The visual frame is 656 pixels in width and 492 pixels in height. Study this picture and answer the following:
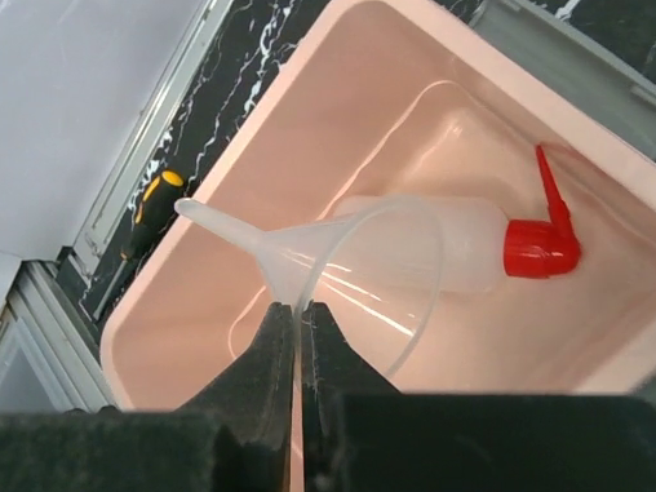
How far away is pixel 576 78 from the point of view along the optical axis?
0.23 m

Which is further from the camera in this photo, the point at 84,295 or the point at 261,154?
the point at 84,295

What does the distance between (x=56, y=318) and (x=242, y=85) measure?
1.184 ft

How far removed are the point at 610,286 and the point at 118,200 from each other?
0.49m

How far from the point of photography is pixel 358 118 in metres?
0.34

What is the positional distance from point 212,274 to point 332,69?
155 millimetres

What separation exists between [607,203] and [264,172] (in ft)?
0.60

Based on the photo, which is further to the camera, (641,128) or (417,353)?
(417,353)

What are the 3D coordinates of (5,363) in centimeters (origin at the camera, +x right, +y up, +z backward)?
(-40.9, -14.9, -69.3)

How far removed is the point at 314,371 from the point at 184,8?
23.35 inches

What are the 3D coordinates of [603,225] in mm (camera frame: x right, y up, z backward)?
(158, 12, -326)

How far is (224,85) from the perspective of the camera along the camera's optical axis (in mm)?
512

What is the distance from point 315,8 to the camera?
0.46 m

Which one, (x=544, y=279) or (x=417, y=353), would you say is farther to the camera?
(x=417, y=353)

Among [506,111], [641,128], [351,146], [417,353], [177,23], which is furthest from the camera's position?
[177,23]

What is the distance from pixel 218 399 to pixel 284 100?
0.763 ft

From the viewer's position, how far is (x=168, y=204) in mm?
514

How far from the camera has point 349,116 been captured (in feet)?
1.10

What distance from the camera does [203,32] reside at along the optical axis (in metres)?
0.56

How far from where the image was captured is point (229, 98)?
0.51m

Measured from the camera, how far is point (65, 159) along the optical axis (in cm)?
61.4

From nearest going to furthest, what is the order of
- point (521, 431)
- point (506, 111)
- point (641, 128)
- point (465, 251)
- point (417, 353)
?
point (521, 431), point (641, 128), point (506, 111), point (465, 251), point (417, 353)

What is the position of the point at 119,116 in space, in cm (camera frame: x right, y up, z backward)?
(-23.9, 14.8, -62.8)
